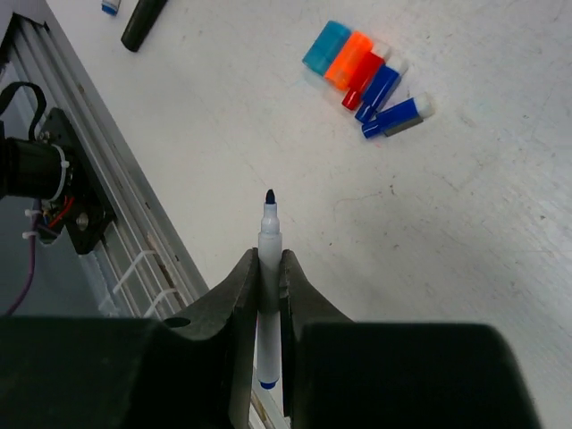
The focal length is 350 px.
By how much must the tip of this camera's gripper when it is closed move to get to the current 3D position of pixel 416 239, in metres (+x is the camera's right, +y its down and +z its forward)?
(0.080, -0.005, 0.048)

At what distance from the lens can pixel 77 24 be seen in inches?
17.22

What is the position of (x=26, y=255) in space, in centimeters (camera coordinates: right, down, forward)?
(-35.5, 4.8, 47.2)

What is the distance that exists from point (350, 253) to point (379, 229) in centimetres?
2.3

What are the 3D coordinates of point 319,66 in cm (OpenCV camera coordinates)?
(2.1, -9.8, 22.3)

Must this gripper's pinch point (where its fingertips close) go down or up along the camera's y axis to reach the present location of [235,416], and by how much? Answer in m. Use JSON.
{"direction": "down", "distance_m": 0.030}

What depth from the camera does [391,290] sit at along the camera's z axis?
203 mm

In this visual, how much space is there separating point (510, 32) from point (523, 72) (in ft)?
0.077

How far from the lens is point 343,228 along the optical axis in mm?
222

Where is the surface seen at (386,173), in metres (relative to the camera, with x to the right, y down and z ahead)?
(0.060, -0.028, 0.210)

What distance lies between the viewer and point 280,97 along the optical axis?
0.840 feet

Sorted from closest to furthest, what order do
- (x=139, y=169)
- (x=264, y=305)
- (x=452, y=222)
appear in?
(x=264, y=305) → (x=452, y=222) → (x=139, y=169)

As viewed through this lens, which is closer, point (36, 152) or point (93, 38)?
point (36, 152)

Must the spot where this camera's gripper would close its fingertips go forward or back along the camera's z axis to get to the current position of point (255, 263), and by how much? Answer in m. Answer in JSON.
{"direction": "back", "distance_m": 0.021}

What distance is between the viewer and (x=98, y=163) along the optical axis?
386 millimetres

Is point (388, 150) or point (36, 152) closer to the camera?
point (388, 150)

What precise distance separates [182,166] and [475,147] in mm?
229

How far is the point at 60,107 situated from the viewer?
17.67 inches

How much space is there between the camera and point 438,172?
0.194m

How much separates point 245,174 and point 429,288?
0.501 ft

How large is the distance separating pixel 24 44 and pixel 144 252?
0.434 meters

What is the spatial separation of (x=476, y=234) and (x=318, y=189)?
3.85 inches

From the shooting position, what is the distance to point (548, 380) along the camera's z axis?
0.527 feet

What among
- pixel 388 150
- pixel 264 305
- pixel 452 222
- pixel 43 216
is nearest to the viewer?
pixel 264 305

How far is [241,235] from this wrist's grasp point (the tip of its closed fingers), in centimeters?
12.1

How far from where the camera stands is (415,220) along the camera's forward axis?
0.199 meters

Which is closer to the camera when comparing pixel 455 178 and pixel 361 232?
pixel 455 178
